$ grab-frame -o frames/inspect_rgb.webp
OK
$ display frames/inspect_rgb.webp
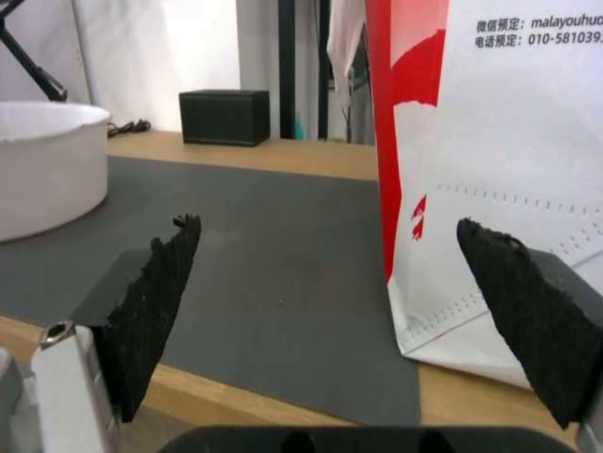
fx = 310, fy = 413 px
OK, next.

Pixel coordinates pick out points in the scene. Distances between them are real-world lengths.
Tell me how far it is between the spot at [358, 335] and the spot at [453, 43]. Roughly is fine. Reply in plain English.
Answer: Between the spot at [358, 335] and the spot at [453, 43], the distance is 6 inches.
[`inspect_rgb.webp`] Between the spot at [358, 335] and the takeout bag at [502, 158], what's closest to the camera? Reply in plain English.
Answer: Of the spot at [358, 335] and the takeout bag at [502, 158], the lower depth value goes to the takeout bag at [502, 158].
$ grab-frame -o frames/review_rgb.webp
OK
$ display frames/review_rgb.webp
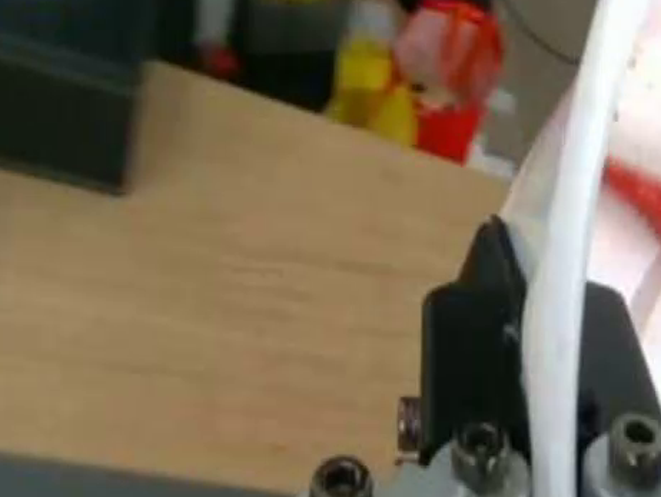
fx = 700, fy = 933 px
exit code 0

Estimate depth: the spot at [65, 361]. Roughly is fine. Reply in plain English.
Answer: Along the camera's viewing axis, the spot at [65, 361] is 19 inches out.
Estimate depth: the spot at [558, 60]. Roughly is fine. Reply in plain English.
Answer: In camera coordinates, the spot at [558, 60] has a depth of 82 inches.
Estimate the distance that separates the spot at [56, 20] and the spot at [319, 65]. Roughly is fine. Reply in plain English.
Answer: The real-world distance between the spot at [56, 20] and the spot at [319, 65] is approximately 19 inches.
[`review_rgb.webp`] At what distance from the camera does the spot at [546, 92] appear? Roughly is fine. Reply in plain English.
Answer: Seen from the camera, the spot at [546, 92] lies at a depth of 79 inches.
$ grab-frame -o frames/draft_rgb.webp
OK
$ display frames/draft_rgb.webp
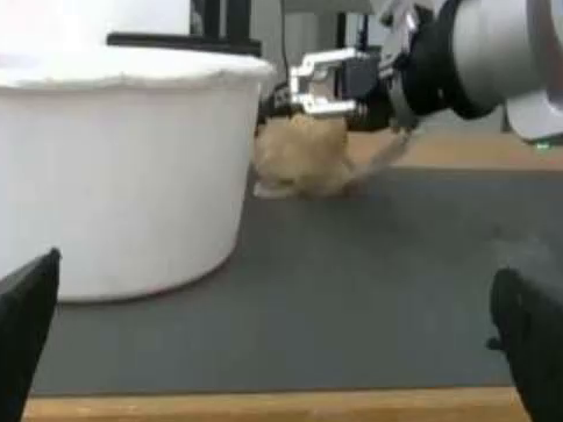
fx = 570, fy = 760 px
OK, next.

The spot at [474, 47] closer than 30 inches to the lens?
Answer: Yes.
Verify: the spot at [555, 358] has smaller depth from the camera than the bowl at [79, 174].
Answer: Yes.
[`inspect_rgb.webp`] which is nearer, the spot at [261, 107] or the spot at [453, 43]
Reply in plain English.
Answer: Of the two, the spot at [261, 107] and the spot at [453, 43], the one nearest the camera is the spot at [453, 43].
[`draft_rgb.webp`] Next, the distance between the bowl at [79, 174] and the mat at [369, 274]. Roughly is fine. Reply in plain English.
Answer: Between the bowl at [79, 174] and the mat at [369, 274], the distance is 8 inches.
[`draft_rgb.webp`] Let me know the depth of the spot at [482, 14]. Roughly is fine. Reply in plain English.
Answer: In camera coordinates, the spot at [482, 14] has a depth of 15 inches.
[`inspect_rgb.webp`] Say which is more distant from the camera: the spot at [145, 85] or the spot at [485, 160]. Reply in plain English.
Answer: Of the two, the spot at [145, 85] and the spot at [485, 160], the farther is the spot at [145, 85].
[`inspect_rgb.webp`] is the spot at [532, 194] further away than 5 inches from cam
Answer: Yes.
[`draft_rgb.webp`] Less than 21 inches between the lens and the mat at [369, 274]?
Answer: Yes.
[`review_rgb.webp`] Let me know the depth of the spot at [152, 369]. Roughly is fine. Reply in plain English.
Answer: The camera is separated from the spot at [152, 369] by 19 inches.
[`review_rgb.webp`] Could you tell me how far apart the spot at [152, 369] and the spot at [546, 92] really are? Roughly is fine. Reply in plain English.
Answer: The distance of the spot at [152, 369] from the spot at [546, 92] is about 68 inches.
